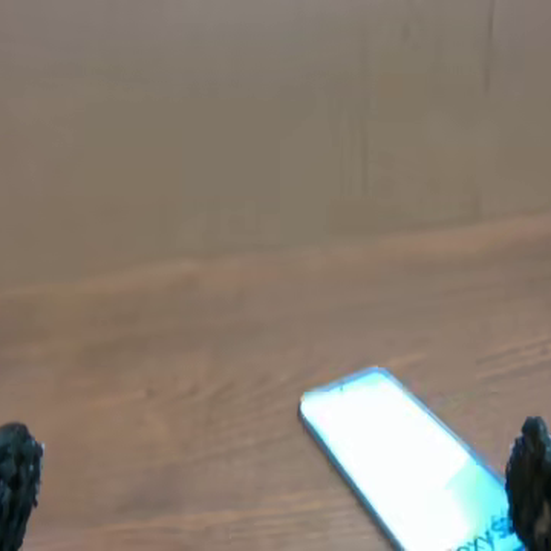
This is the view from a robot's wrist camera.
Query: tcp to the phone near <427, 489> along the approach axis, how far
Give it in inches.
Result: Approx. 5.3 inches.
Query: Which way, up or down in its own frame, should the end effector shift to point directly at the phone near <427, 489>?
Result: You'd move down.
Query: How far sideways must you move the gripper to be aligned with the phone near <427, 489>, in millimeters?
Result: Roughly 86 millimeters right for the phone near <427, 489>.
